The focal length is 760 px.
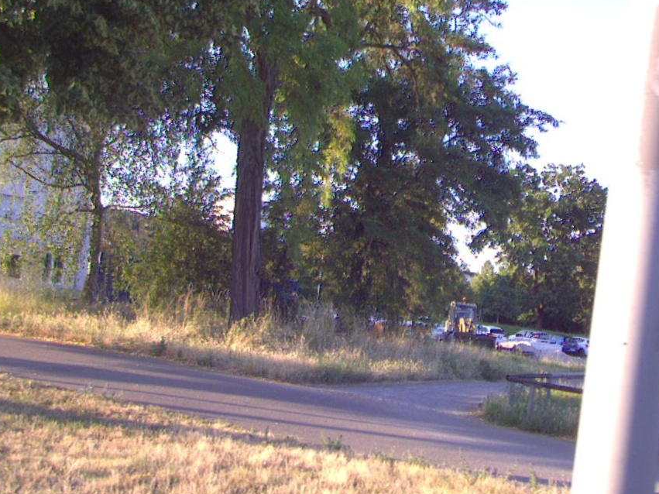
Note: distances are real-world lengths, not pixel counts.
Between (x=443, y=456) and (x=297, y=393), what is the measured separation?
406cm

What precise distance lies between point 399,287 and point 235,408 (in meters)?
15.3

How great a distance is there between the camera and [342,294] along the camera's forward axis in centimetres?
2459

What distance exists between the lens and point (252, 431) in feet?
29.0

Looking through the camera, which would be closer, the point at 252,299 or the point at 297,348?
the point at 297,348

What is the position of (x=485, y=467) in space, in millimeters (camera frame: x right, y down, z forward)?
(1720, 2343, 8177)

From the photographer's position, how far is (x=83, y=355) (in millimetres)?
13834

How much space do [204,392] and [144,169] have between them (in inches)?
539

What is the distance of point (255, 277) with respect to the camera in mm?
18072

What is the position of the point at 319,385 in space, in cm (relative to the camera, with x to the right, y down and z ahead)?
(-17, 234, 1334)

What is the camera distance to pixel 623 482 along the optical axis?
317 inches

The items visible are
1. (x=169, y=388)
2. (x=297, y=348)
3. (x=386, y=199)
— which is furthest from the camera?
(x=386, y=199)

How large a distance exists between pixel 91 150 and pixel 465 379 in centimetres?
1213

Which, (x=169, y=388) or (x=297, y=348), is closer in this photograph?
(x=169, y=388)

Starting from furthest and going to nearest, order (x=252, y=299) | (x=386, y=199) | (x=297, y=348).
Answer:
(x=386, y=199)
(x=252, y=299)
(x=297, y=348)

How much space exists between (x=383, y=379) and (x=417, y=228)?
427 inches

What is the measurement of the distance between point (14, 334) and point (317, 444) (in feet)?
30.2

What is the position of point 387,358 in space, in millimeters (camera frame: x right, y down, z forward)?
(1341, 2464, 17354)

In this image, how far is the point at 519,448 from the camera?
9559mm

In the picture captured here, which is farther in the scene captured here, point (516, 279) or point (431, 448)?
point (516, 279)

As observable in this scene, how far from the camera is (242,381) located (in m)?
13.0

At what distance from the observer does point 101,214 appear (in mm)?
25532

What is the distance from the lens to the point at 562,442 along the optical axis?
411 inches
